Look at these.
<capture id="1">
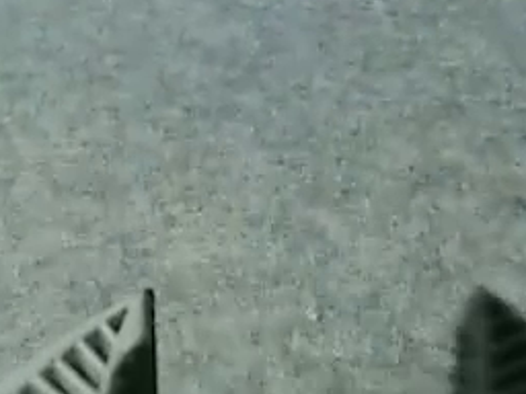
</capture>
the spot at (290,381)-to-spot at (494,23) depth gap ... 12.7 centimetres
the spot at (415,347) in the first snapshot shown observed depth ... 32.4 centimetres
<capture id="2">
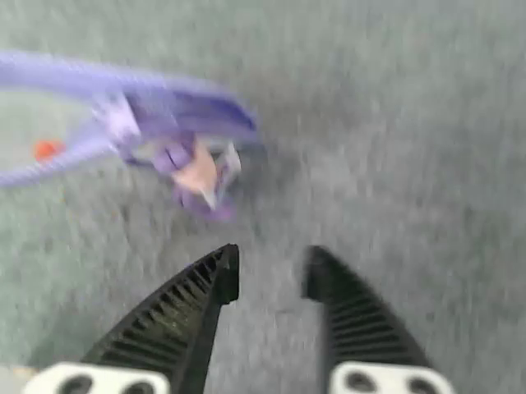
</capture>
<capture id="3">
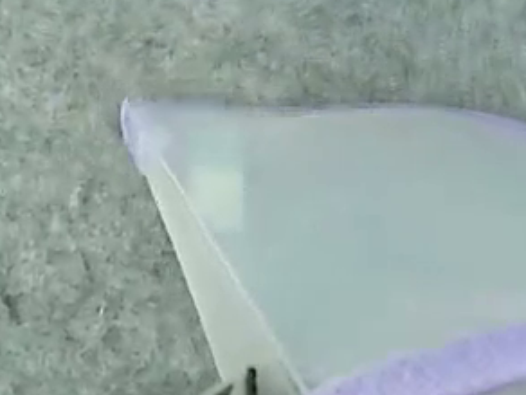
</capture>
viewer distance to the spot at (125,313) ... 28.3 centimetres
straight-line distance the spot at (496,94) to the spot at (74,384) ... 20.0 centimetres
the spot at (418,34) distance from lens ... 33.3 centimetres
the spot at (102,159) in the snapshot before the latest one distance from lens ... 32.7 centimetres
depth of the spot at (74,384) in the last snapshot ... 27.4 centimetres
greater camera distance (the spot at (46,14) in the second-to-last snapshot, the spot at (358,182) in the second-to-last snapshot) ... The spot at (46,14) in the second-to-last snapshot
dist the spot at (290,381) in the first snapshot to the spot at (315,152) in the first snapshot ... 11.1 centimetres
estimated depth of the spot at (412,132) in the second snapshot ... 31.3 centimetres
